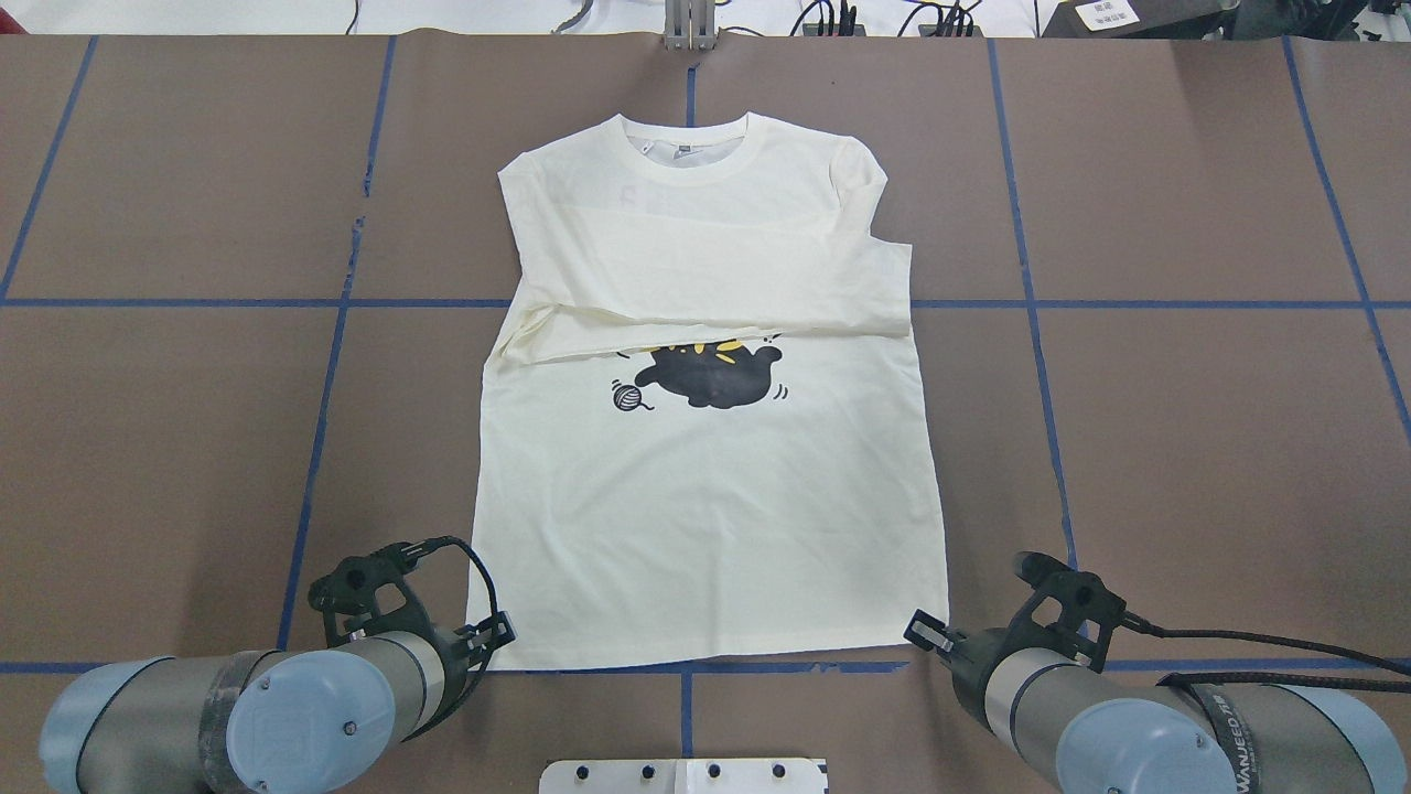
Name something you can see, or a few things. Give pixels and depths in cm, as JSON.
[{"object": "aluminium frame post", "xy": [689, 24], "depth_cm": 98.9}, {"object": "black power adapter box", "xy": [1124, 19], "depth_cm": 111.7}]
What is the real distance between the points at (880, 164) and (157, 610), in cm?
93.7
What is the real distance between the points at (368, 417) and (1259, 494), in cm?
96.8
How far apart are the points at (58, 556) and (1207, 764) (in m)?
1.00
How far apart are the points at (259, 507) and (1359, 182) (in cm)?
136.1
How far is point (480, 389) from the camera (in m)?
0.86
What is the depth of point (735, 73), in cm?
102.5
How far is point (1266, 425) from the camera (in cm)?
85.5
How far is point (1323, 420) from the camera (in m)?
0.86
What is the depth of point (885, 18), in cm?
119.6
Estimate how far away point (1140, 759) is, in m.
0.40
